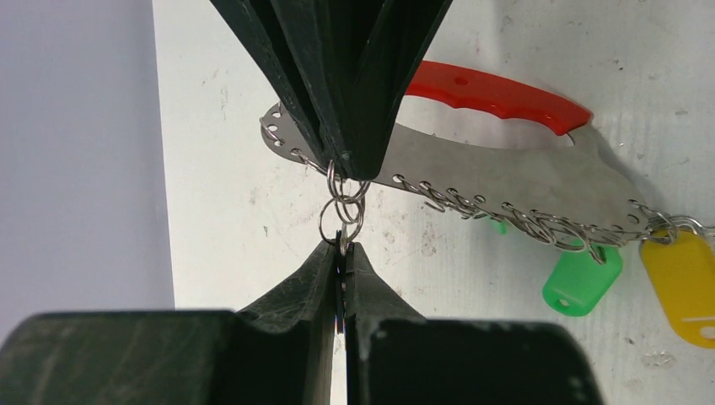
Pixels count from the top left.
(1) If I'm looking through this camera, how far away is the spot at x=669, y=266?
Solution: ~14.8 cm.
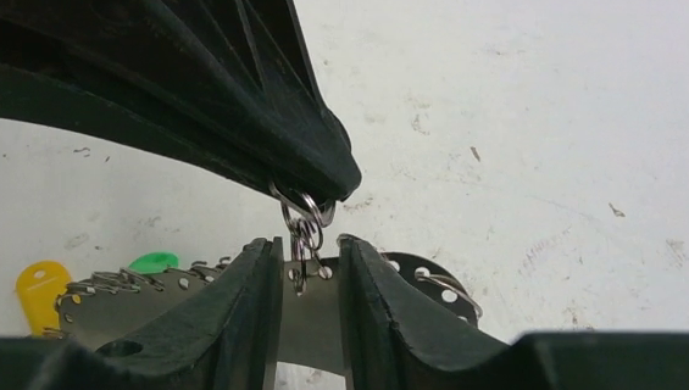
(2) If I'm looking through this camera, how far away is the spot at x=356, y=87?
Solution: ~36.8 cm.
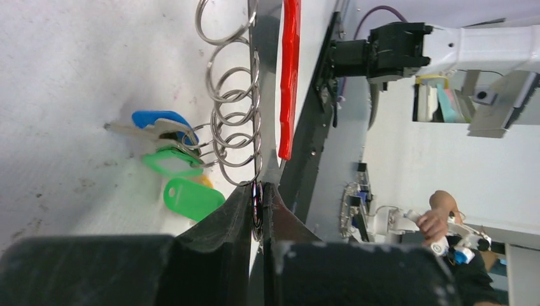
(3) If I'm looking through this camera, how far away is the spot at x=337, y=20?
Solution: ~50.8 cm.
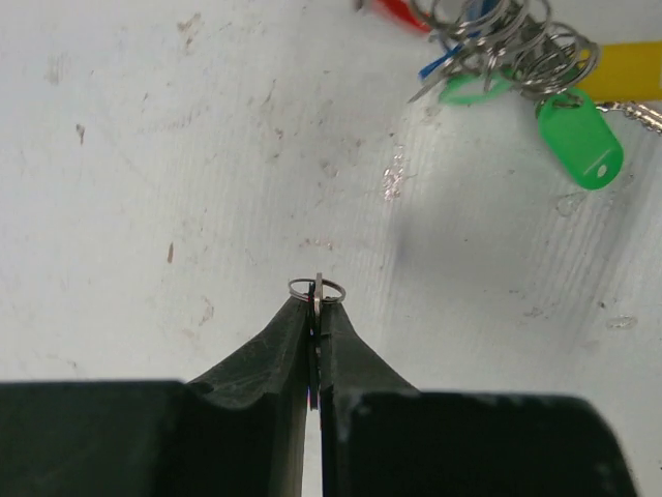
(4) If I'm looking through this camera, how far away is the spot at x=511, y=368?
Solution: ~21.9 cm.
